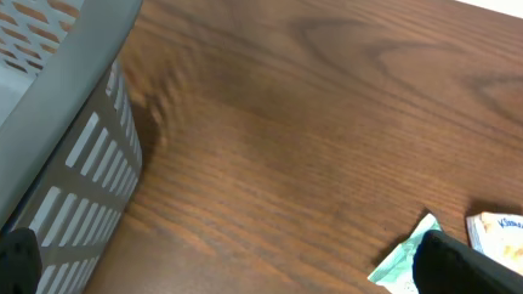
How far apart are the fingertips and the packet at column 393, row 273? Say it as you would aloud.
thirty centimetres

